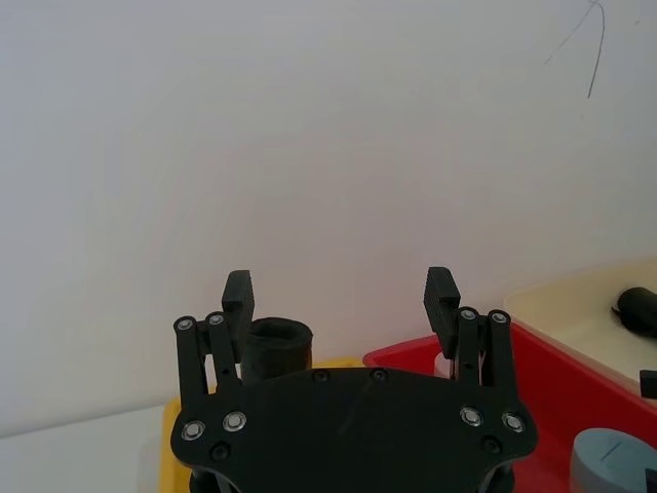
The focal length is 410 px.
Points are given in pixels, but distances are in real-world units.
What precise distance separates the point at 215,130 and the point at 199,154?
26 mm

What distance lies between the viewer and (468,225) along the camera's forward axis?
1.570 feet

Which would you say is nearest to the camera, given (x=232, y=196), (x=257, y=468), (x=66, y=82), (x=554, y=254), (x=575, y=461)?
(x=257, y=468)

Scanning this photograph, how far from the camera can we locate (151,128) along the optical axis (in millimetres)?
351

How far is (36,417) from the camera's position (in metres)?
0.399

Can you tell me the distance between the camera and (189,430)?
0.337 feet

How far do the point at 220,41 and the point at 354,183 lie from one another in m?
0.181

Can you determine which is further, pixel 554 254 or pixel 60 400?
pixel 554 254

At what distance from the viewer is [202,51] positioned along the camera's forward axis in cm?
33.9

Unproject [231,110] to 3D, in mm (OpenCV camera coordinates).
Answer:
(-89, -117, 364)

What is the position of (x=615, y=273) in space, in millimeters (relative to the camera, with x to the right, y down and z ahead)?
(391, 46, 549)

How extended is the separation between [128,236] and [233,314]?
26.6cm

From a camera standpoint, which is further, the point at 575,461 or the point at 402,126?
the point at 402,126

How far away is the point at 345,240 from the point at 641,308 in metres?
0.397

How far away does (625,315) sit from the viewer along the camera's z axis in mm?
533

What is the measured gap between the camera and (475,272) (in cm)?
50.5

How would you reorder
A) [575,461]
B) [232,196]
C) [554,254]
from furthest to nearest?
[554,254] > [232,196] > [575,461]

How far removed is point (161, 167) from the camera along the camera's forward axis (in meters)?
0.365

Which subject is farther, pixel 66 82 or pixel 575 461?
pixel 66 82

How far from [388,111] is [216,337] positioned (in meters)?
0.323

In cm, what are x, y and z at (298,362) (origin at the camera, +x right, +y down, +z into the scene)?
(-1.9, 7.4, 24.7)

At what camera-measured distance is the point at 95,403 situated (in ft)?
1.346

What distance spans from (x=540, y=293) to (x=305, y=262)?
30.6 cm
